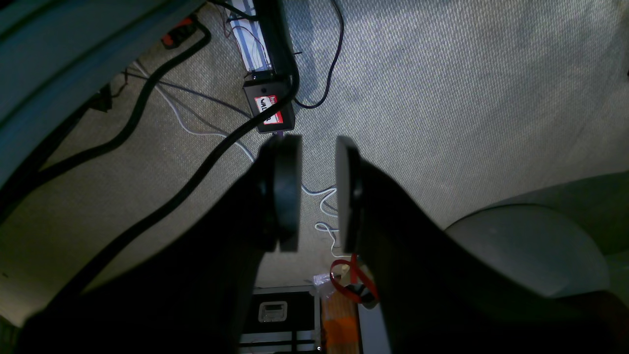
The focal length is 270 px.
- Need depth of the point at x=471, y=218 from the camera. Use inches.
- It's about 39.6 inches away.
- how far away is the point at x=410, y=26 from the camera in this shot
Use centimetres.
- I'd say 57.3 centimetres.
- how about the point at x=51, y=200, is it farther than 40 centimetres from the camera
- yes
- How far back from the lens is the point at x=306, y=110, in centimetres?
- That's 70.8 centimetres.
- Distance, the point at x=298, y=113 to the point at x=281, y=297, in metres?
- My estimate is 1.037 metres.
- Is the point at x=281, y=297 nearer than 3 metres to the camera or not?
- yes
